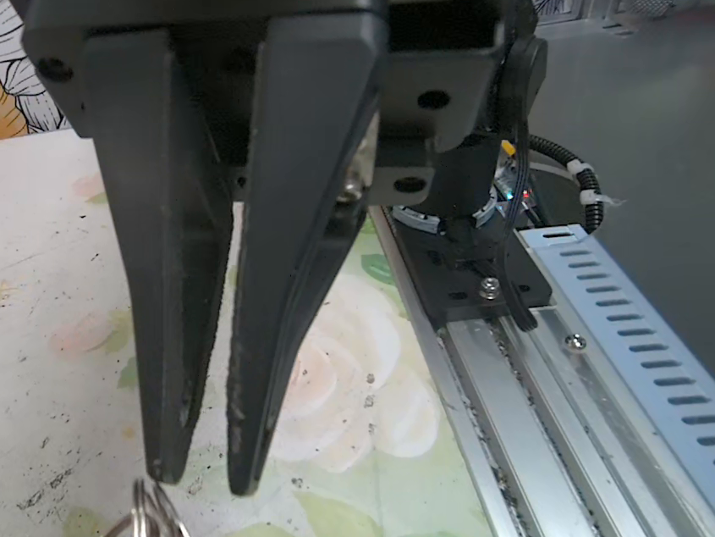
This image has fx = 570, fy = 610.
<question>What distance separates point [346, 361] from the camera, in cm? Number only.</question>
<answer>34.7</answer>
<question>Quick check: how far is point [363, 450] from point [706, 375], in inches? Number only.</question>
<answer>6.9</answer>
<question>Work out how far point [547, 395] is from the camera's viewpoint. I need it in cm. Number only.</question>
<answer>34.1</answer>
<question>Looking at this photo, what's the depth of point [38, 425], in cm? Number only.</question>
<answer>29.4</answer>
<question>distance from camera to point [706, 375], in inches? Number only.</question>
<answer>13.9</answer>
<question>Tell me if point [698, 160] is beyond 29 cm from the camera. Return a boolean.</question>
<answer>True</answer>
